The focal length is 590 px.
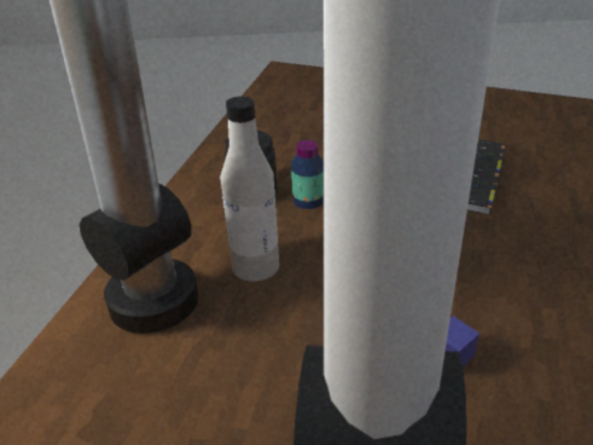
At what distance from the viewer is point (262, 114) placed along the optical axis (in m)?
1.135

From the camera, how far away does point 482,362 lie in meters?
0.638

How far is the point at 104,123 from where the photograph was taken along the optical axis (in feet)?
1.834

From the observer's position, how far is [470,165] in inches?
10.88

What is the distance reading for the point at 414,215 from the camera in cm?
27.3

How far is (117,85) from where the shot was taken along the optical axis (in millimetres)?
540

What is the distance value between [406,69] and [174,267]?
20.64 inches

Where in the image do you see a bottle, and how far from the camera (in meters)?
[249,196], 0.686 meters

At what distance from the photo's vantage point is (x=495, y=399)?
0.598 m

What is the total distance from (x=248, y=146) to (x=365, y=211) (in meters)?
0.403

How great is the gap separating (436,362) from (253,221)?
39.4 cm

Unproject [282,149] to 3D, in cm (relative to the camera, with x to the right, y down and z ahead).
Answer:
(-2.2, -12.6, 102.8)

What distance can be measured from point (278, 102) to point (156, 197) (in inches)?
23.23

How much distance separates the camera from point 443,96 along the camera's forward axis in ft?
0.788

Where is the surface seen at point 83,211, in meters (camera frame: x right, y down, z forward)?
(-0.776, -0.044, 2.356)
